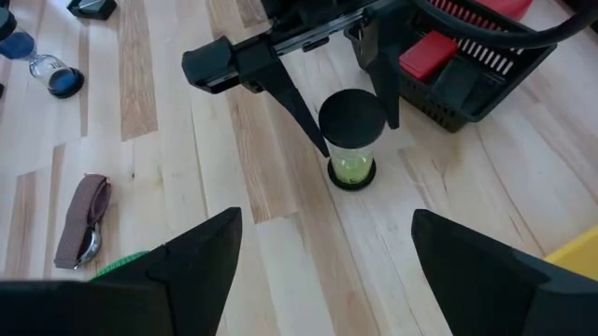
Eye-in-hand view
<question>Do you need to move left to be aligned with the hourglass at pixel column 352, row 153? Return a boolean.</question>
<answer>false</answer>
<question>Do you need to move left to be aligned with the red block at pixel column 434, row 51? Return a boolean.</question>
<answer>false</answer>
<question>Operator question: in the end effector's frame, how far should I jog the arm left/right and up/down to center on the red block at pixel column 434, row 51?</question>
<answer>right 131 millimeters, then up 60 millimeters</answer>
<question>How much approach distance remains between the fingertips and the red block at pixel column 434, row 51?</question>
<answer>248 millimeters</answer>
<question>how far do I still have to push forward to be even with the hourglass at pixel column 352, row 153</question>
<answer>111 millimeters</answer>
